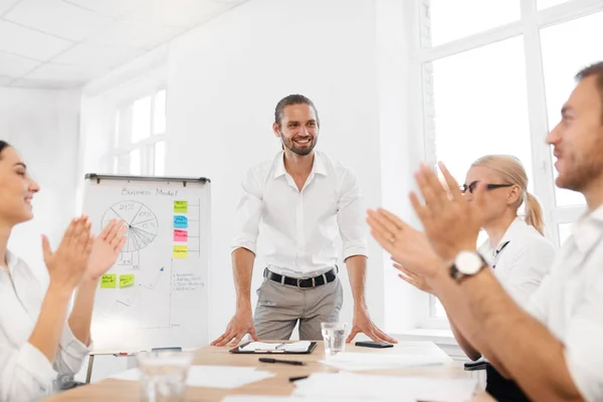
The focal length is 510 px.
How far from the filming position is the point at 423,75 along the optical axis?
3.33m

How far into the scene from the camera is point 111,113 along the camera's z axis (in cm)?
572

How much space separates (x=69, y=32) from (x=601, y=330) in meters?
4.43

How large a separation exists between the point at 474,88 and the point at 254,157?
1558 mm

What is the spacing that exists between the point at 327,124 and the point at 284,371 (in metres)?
2.28

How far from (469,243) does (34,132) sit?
18.4ft

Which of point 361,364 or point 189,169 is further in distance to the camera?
point 189,169

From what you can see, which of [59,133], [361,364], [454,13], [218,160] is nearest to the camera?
[361,364]

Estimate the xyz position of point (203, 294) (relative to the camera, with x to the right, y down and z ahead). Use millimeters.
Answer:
(-534, 513, 2762)

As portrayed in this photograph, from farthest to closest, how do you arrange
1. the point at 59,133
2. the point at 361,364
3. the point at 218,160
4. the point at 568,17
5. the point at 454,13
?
1. the point at 59,133
2. the point at 218,160
3. the point at 454,13
4. the point at 568,17
5. the point at 361,364

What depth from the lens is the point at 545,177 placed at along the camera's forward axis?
2.73 metres

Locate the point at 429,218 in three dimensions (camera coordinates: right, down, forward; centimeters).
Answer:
(23, 3, 92)

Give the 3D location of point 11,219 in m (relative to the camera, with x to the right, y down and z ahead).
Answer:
(-0.79, 0.05, 1.38)

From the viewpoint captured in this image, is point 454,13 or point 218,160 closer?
point 454,13

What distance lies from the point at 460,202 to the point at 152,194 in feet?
7.38

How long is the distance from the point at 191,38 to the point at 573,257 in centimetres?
388

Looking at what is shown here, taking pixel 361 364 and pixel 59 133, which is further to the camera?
pixel 59 133

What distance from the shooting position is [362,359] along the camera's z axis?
4.38 feet

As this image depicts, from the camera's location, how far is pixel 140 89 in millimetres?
5387

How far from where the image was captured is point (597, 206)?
1.03 metres

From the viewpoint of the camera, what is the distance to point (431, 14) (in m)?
3.39

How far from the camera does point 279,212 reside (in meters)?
2.49

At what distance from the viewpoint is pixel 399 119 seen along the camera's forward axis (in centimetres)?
321
